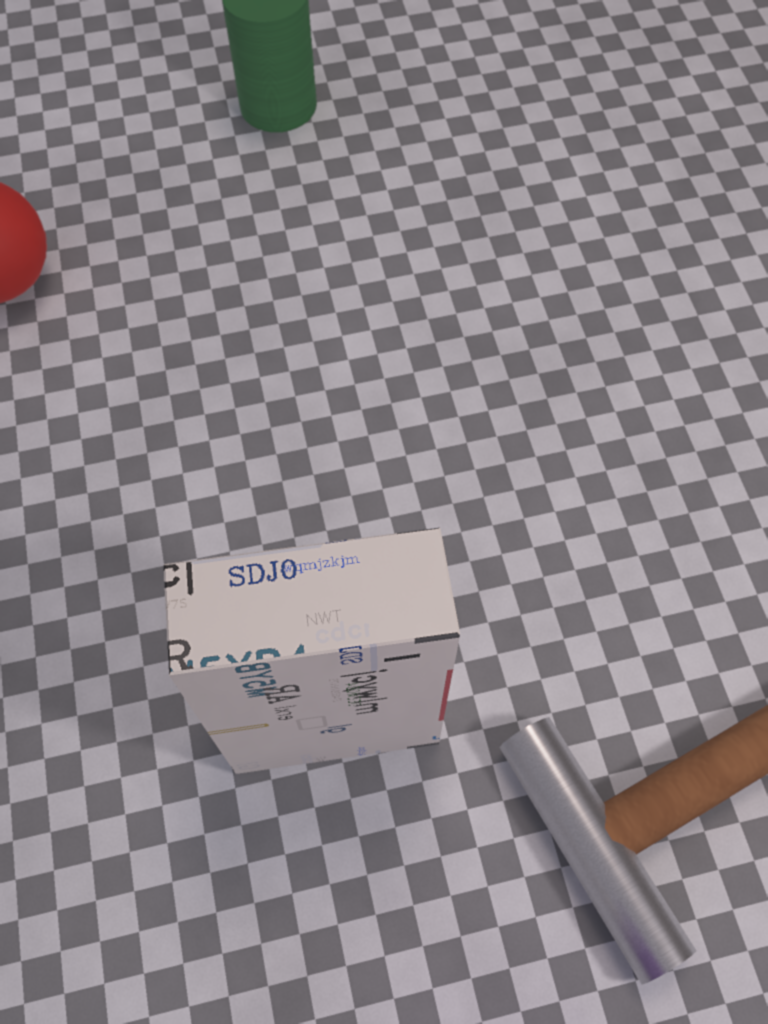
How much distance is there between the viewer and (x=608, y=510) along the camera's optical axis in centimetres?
51.5

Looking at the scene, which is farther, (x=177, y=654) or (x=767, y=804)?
(x=767, y=804)

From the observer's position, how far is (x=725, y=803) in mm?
450

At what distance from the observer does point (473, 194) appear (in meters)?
0.61

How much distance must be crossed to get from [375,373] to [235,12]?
0.22 m

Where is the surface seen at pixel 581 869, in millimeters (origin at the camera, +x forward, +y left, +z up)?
(419, -83, -150)

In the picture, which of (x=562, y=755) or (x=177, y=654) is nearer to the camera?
(x=177, y=654)

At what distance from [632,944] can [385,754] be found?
0.13 metres

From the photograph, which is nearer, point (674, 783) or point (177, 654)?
point (177, 654)

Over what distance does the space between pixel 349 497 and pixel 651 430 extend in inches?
6.56

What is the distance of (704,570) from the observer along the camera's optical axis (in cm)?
50.0

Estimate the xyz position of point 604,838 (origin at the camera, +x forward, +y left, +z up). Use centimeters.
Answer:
(41.8, -9.3, -13.7)

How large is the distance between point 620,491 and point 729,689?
0.372ft

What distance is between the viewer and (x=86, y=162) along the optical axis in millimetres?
623

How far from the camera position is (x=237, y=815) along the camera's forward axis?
0.45 metres

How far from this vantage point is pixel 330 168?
620mm

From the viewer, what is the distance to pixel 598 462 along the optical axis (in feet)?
1.73
